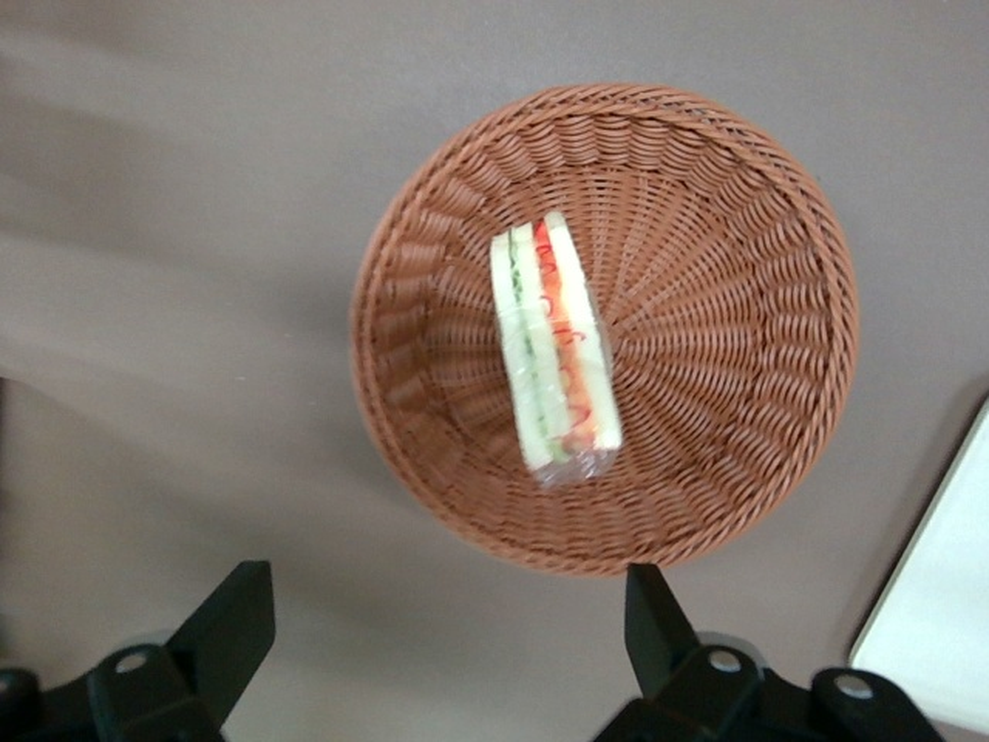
**Fingertips: closer than 20cm to the basket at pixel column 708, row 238? (yes/no)**
no

